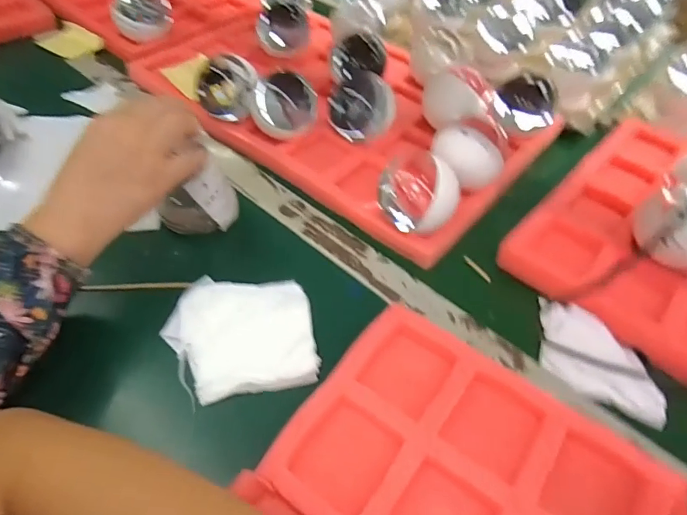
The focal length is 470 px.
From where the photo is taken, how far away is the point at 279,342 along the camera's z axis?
0.375 m

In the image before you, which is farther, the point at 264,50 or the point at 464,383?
the point at 264,50

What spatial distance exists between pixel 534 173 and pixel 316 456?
50.5 centimetres

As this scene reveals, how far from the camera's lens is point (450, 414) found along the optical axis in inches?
13.34

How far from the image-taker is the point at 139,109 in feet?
1.081

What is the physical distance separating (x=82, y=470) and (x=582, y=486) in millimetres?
311

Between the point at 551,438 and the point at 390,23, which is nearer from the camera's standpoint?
the point at 551,438

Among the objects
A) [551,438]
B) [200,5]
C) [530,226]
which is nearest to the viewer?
[551,438]

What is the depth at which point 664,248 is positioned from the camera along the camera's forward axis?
1.508 ft

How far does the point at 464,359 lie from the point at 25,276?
0.322m

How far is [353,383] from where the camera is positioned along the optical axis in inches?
13.45

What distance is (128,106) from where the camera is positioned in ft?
1.074

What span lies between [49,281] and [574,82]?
0.670m

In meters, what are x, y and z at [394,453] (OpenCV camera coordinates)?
(0.033, 0.130, 0.314)

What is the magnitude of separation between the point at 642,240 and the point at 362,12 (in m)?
0.468

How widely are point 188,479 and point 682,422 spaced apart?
370 millimetres

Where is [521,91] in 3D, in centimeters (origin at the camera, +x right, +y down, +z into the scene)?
(21.3, -20.1, 58.1)

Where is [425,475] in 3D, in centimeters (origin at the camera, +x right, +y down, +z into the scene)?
(5.3, 14.2, 30.8)

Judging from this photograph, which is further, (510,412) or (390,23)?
(390,23)

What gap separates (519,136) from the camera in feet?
1.874

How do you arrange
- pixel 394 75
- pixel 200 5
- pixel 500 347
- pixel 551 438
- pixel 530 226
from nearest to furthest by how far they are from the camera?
pixel 551 438
pixel 500 347
pixel 530 226
pixel 394 75
pixel 200 5

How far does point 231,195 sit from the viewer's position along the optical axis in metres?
0.466

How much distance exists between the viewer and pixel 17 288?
293 millimetres
